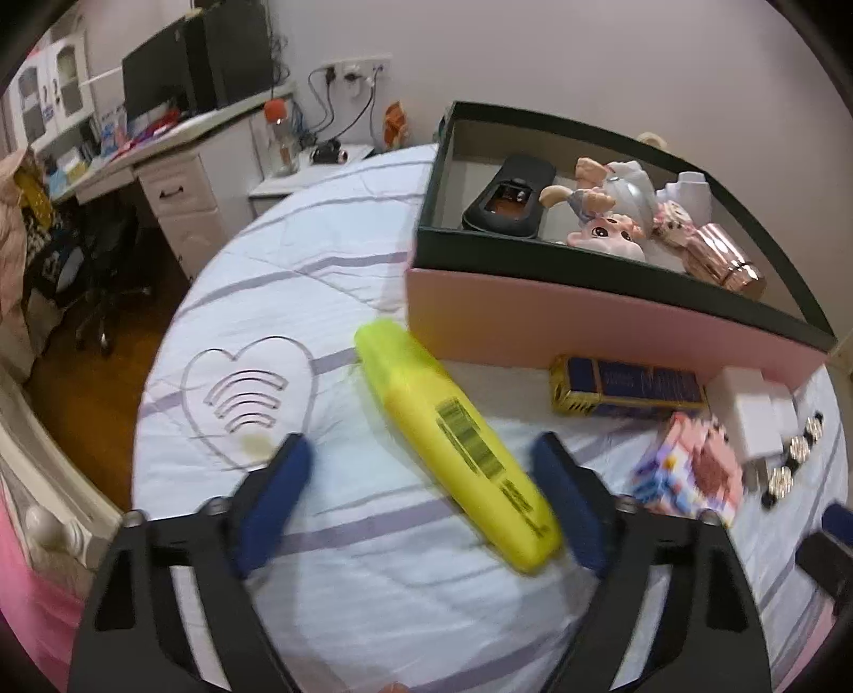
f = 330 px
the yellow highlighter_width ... 0.025 m
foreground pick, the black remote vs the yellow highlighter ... the yellow highlighter
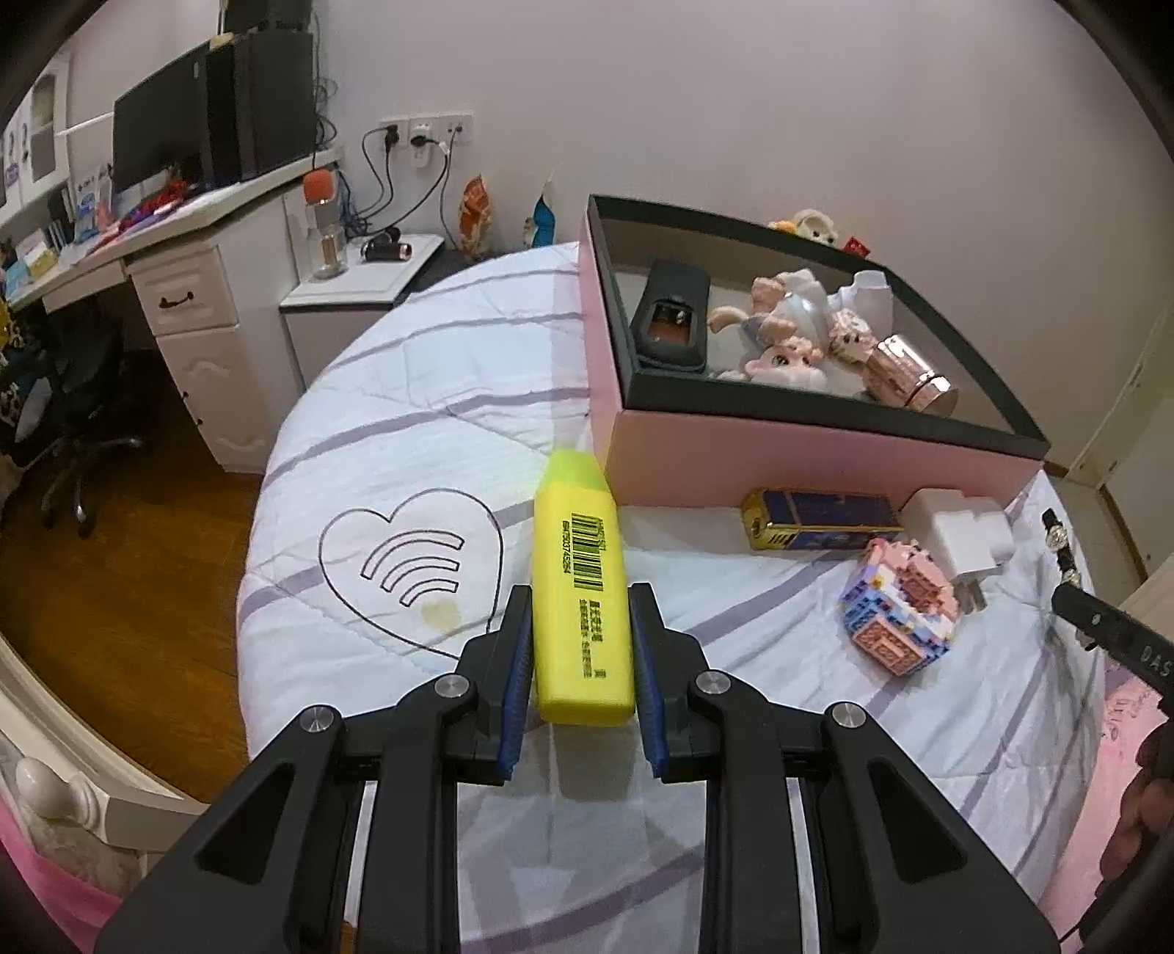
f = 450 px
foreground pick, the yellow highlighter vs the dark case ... the yellow highlighter
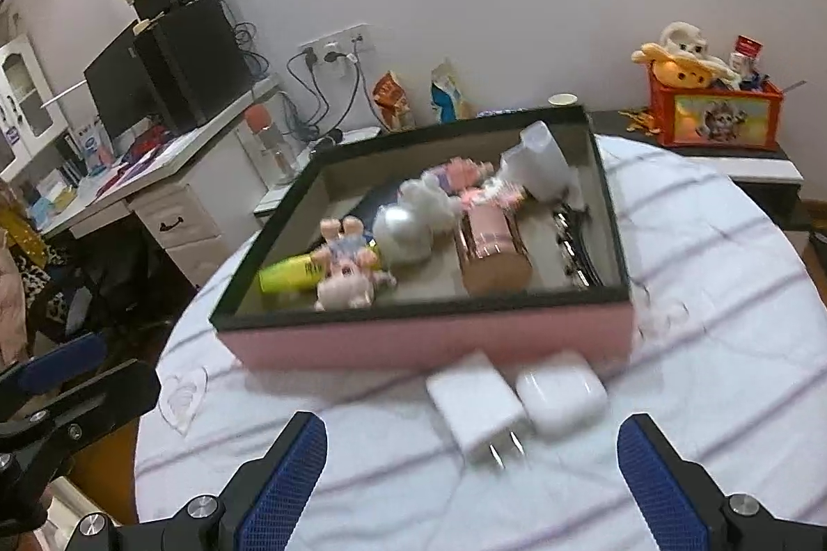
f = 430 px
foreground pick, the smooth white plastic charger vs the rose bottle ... the smooth white plastic charger
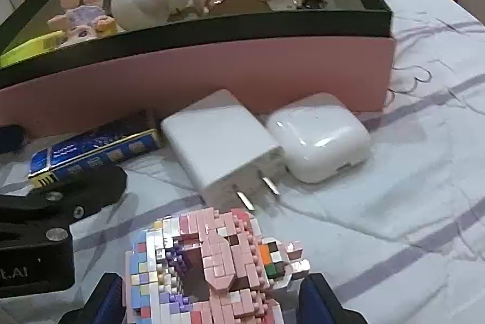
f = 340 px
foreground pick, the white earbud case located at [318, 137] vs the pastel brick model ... the pastel brick model
